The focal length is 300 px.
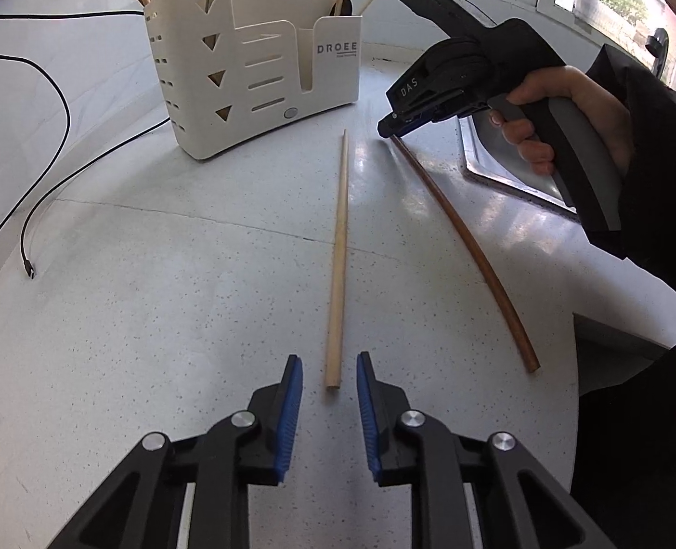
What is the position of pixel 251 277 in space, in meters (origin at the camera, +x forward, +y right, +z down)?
(0.173, -0.052, 0.002)

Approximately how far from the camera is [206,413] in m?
0.124

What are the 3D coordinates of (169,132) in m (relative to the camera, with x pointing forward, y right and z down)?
(0.304, -0.214, -0.187)

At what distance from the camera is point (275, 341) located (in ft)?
0.489

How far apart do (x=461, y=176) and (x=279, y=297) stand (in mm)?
193

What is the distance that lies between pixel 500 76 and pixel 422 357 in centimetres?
18.2

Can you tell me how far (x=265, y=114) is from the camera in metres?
0.257

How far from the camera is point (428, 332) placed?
6.05 inches

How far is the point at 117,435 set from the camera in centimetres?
11.0

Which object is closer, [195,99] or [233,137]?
[195,99]

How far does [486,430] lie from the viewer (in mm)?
121

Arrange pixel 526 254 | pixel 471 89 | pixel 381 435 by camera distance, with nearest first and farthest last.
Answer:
pixel 381 435
pixel 471 89
pixel 526 254

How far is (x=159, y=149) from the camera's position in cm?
27.9

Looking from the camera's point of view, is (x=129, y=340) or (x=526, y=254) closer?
(x=129, y=340)

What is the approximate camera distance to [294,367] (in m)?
0.107

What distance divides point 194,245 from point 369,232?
12.1 centimetres

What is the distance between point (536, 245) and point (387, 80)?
37.6 centimetres

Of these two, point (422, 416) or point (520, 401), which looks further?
point (520, 401)

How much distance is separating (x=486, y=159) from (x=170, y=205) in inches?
12.50

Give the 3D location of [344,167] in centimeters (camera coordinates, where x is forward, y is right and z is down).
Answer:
(23.8, 0.5, -9.0)

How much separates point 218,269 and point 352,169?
0.137 meters

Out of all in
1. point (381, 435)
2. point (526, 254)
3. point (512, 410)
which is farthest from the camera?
point (526, 254)

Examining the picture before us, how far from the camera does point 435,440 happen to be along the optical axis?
0.064 metres
